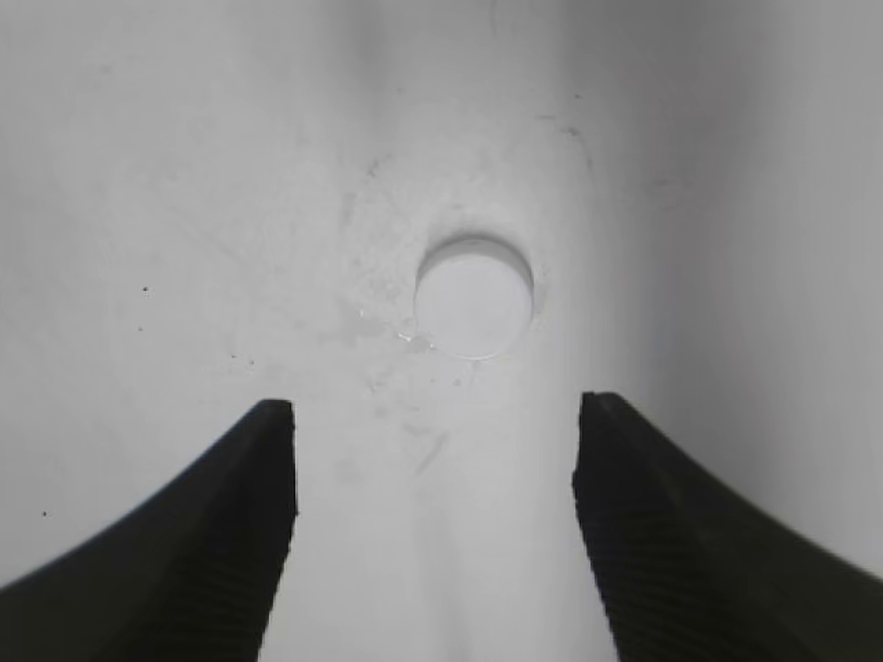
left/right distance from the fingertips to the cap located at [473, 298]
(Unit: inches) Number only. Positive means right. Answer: 0.5
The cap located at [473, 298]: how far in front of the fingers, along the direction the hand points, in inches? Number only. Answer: 4.0
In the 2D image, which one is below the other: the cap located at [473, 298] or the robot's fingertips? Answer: the robot's fingertips
